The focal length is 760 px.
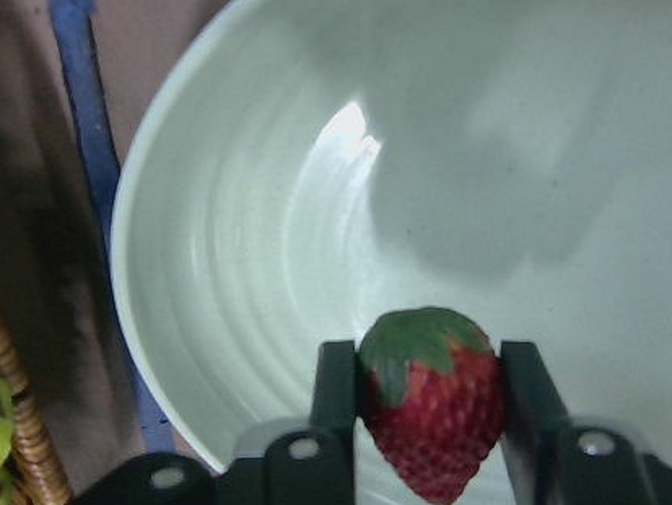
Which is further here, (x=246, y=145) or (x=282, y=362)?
(x=282, y=362)

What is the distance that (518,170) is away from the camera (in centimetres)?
15.0

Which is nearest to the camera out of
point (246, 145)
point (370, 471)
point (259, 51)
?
point (259, 51)

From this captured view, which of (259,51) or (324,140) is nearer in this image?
(259,51)

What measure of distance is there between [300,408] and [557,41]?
11.4cm

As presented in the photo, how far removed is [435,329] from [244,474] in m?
0.05

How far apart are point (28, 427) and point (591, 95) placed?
141 millimetres

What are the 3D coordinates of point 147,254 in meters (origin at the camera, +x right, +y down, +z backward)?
(-0.038, 0.000, -0.157)

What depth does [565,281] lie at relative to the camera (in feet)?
0.55

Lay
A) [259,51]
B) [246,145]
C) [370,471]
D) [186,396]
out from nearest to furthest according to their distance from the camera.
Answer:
[259,51], [246,145], [186,396], [370,471]

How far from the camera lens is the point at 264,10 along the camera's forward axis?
0.12 metres

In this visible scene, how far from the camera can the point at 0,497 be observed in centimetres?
19.5

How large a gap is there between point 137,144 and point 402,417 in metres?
0.07

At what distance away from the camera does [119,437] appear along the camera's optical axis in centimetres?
24.3

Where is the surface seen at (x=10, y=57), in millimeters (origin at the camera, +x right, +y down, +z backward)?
(-67, -40, -158)

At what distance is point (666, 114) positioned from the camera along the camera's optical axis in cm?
13.7

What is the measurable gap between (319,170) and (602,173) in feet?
0.19

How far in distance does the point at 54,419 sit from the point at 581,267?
165 millimetres

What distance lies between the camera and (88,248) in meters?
0.19

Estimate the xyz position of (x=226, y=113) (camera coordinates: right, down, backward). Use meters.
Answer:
(-0.019, -0.025, -0.136)

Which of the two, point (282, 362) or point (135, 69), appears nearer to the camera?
point (135, 69)

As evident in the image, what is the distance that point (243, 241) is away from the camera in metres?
0.17

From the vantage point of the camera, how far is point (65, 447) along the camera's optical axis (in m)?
0.25
